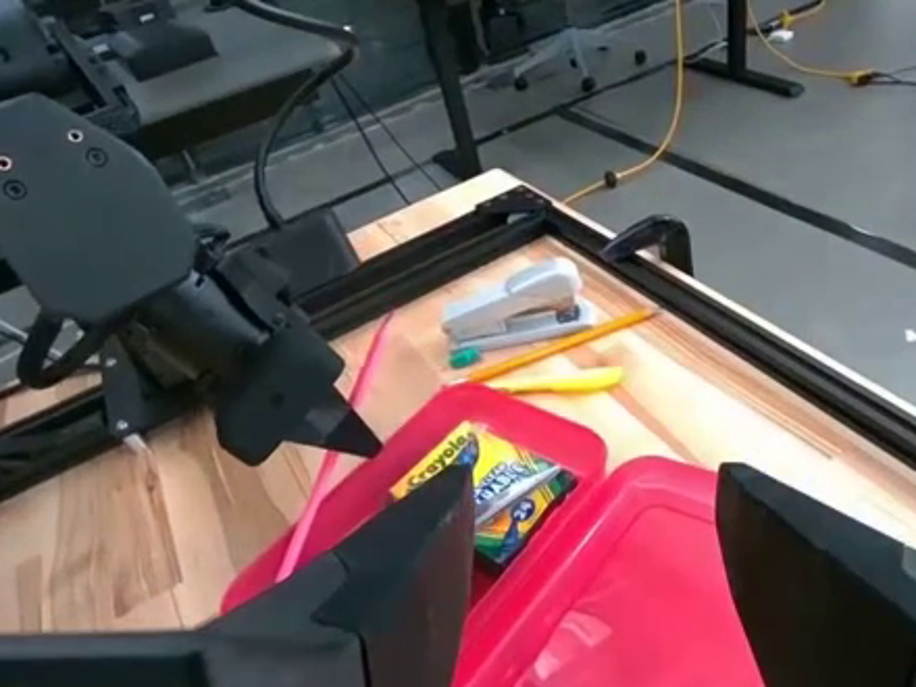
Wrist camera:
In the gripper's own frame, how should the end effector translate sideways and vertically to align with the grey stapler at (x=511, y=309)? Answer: To line the gripper up with the grey stapler at (x=511, y=309) in its own frame, it should move 3.4cm to the left and 8.6cm down.
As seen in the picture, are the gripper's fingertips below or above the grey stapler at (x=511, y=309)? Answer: In the picture, the gripper's fingertips are below the grey stapler at (x=511, y=309).
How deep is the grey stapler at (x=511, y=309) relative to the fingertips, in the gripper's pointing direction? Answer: Along the gripper's pointing direction, the grey stapler at (x=511, y=309) lies ahead of the fingertips by 43.1cm.
